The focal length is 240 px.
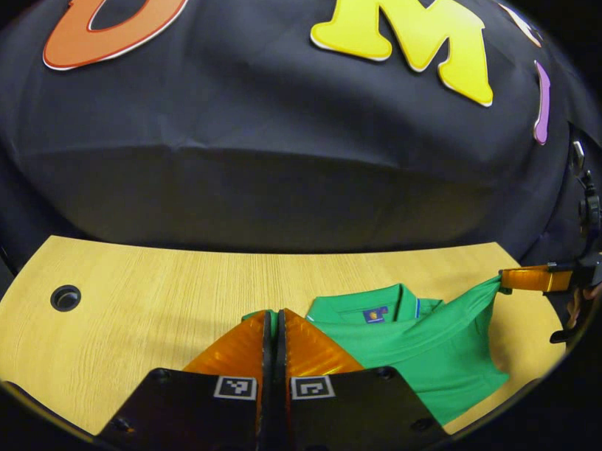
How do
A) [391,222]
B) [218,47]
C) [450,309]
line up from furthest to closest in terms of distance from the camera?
[391,222] > [450,309] > [218,47]

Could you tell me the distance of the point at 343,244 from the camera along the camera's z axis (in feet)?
1.212

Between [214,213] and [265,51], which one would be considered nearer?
[265,51]

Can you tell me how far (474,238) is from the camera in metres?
0.448

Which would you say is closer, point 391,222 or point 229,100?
point 229,100

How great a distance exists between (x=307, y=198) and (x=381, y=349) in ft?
0.768

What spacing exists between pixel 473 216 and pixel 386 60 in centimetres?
38.6

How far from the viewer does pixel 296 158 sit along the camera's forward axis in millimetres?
272

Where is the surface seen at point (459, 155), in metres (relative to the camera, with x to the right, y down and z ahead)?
(0.266, -0.125, 0.309)

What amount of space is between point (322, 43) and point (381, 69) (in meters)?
0.082

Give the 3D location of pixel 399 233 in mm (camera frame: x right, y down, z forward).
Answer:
(170, 18, 383)

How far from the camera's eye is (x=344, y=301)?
0.938 ft

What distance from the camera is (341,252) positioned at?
1.246 ft

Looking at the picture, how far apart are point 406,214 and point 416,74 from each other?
248 mm

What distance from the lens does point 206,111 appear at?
0.723 ft

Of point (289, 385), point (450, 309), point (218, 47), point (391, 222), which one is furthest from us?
point (391, 222)

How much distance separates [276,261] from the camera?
0.325 m

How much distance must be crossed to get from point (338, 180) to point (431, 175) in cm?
15.7

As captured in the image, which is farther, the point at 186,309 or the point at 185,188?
the point at 185,188

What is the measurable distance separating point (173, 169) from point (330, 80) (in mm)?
226

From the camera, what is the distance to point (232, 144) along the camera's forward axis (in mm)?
248

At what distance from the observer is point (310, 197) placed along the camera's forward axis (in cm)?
30.9

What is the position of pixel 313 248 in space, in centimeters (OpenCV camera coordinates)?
(1.9, 4.1, 36.3)
